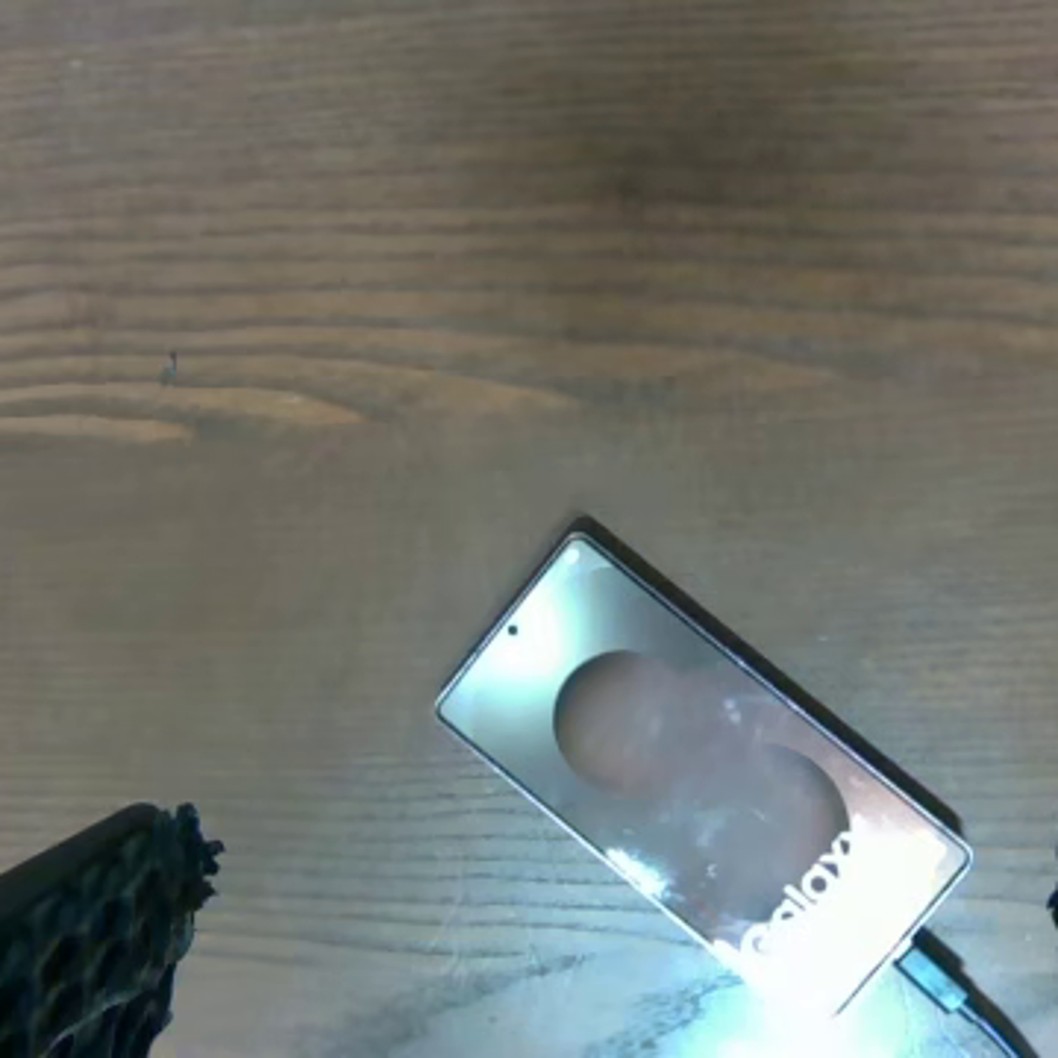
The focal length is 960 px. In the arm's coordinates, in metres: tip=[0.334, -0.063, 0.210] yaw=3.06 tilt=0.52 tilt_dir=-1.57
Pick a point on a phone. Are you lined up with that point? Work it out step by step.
Phone: pixel (639, 724)
Spot straight below the gripper: (654, 681)
Error right in the image: about -0.005 m
Error up in the image: about -0.013 m
Image right, in the arm's axes = (cos(yaw), sin(yaw)) = (cos(3.06), sin(3.06)) = (-0.997, 0.082)
Image up, in the arm's axes = (-sin(yaw), cos(yaw)) = (-0.082, -0.997)
Move = error right * image right + error up * image up = -0.005 * (-0.997, 0.082) + (-0.013) * (-0.082, -0.997) = (0.006, 0.013) m
Target = tip + move = (0.334, -0.063) + (0.006, 0.013) = (0.340, -0.050) m
Length of the move = sqrt(0.006^2 + 0.013^2) = 0.014 m
Lined up (within 0.02 m)? 0.014 < 0.02, so yes
